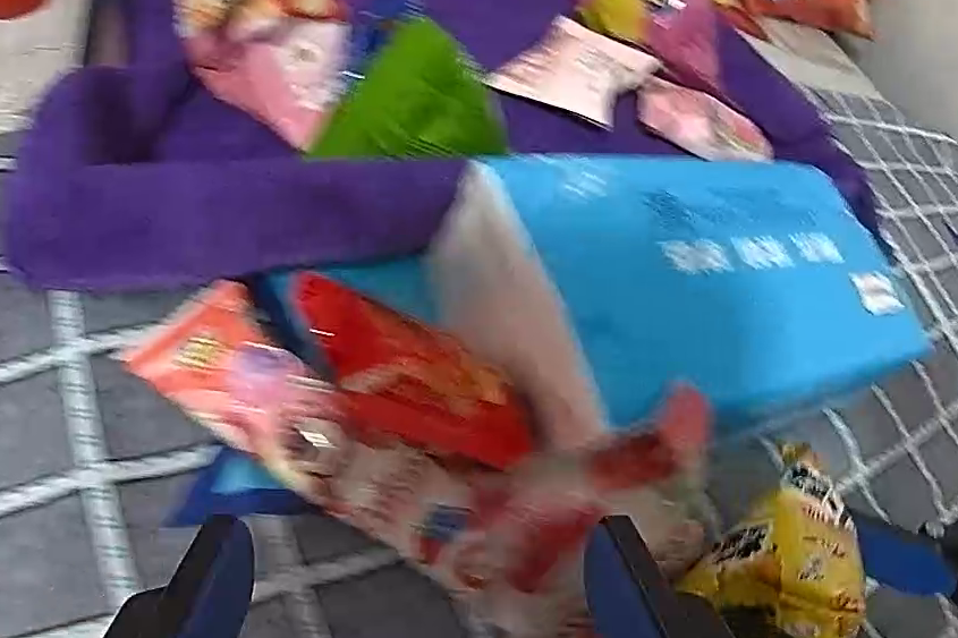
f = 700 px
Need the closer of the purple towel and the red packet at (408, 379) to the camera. The red packet
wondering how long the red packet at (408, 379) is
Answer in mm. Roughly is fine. 62 millimetres
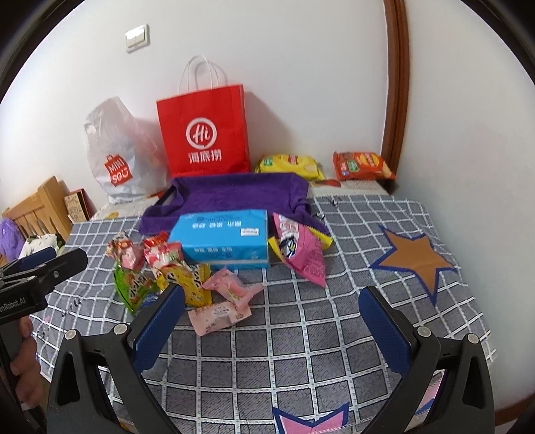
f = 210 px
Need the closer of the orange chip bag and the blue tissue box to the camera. The blue tissue box
